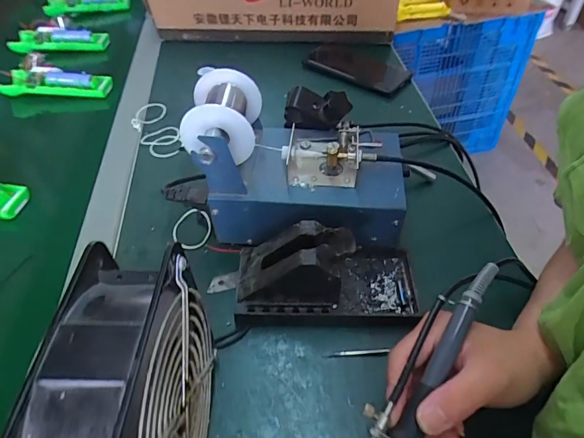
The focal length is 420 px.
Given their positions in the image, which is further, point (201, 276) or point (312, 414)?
point (201, 276)

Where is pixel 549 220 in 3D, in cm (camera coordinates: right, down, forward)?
(89.7, 0.6, 146.1)

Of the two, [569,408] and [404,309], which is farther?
[404,309]

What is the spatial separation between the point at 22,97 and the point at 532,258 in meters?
1.51

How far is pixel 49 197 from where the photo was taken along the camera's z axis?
118.3 cm

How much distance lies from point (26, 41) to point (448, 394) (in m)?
0.96

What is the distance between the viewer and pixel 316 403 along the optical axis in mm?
327

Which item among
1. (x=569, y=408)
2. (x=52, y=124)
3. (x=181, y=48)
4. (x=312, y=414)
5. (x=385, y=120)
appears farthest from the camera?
(x=52, y=124)

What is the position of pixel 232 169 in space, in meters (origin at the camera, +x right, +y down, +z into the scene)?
(-0.053, -0.044, 0.371)

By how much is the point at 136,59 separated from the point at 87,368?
74.8cm

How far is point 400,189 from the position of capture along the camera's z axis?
15.11 inches

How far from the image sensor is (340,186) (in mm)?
392

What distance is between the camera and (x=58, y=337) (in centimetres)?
20.6

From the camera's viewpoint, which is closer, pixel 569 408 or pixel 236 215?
pixel 569 408

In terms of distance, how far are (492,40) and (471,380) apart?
1.51 metres

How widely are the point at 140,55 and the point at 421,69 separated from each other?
0.96 metres

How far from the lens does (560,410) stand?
258mm

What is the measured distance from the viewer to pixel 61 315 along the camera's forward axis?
21.7 centimetres

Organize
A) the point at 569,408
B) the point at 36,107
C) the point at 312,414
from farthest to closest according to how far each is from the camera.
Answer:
1. the point at 36,107
2. the point at 312,414
3. the point at 569,408

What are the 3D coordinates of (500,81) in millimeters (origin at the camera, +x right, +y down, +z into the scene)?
(764, -507, 1541)

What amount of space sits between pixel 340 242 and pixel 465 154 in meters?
0.33

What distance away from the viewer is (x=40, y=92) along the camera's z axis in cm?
68.3

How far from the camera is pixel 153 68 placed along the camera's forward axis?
824mm
